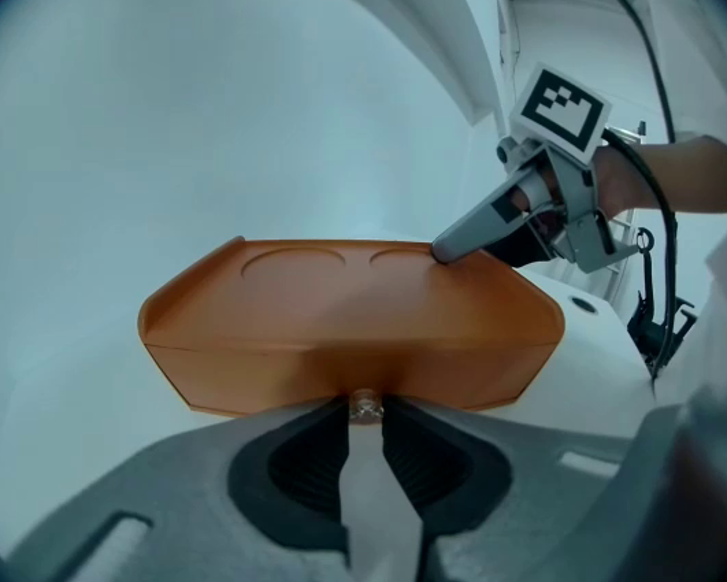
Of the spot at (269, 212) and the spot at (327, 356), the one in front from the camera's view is the spot at (327, 356).
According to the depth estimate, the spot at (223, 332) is 9.6 centimeters from the camera.
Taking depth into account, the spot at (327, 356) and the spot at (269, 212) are 33.9 centimeters apart.
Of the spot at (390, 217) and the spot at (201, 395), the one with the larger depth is the spot at (390, 217).
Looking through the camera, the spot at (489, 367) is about 10.0 centimeters away.
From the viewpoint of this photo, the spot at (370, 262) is 14.7 centimeters away.
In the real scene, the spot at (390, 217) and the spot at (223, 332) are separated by 64.7 centimeters, point to point.
